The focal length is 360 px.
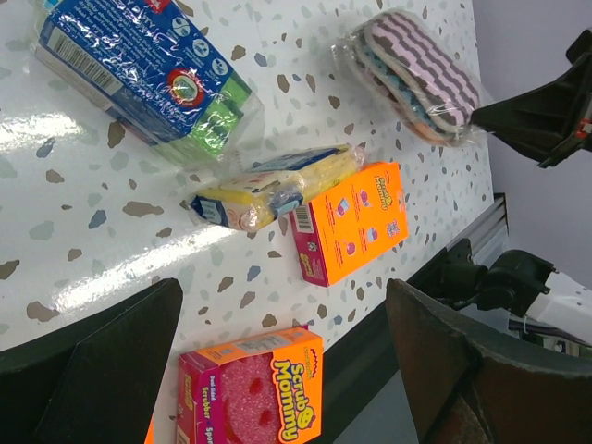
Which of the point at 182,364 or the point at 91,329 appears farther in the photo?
the point at 182,364

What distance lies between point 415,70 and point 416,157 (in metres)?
0.221

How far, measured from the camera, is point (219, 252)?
0.334m

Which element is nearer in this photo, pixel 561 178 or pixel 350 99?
pixel 350 99

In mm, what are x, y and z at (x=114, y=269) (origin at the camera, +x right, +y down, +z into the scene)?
(-144, 34, 274)

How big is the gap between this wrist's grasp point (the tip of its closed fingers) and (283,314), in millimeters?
251

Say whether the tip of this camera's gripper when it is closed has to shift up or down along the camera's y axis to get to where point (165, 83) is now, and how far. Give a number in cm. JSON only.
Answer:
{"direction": "up", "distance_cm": 11.2}

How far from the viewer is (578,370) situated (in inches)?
1.99

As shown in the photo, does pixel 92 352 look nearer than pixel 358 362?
Yes

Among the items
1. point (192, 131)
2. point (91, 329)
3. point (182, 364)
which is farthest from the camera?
point (182, 364)

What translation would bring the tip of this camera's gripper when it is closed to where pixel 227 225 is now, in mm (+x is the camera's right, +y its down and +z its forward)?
(-52, -24, 142)

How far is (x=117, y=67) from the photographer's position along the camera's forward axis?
0.205m

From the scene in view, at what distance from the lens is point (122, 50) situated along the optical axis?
205 millimetres

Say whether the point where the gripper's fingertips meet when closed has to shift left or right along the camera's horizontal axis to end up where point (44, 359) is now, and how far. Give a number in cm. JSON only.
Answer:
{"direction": "left", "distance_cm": 4.3}

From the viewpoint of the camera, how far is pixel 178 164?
0.295 metres

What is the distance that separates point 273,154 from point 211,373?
21.1 cm

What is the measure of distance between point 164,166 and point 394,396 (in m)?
0.453

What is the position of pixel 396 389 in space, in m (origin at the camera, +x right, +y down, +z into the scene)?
(0.139, 0.244, 0.530)

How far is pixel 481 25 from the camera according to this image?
672 millimetres

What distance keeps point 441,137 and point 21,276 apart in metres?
0.372

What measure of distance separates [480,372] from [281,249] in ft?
1.037

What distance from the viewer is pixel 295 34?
14.95 inches

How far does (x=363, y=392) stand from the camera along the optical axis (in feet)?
1.571

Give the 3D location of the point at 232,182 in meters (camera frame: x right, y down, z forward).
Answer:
(-0.057, -0.035, 0.297)

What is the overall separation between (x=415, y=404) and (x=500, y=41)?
759mm

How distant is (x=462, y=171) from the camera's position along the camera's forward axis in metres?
0.651

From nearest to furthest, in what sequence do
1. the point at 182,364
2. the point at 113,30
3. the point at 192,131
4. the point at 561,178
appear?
the point at 113,30
the point at 192,131
the point at 182,364
the point at 561,178
